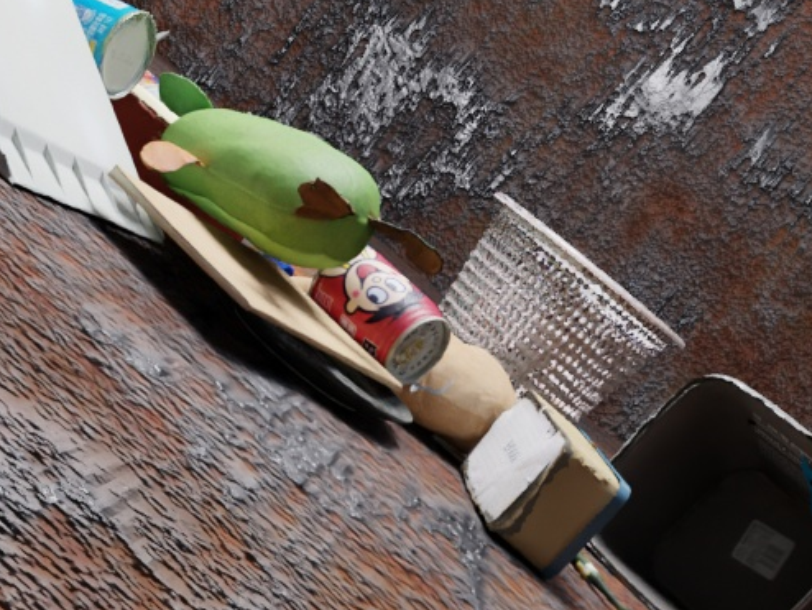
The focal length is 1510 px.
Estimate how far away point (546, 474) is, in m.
1.03
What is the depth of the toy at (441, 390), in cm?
118.7
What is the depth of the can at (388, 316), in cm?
109.9
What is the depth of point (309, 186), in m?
1.02
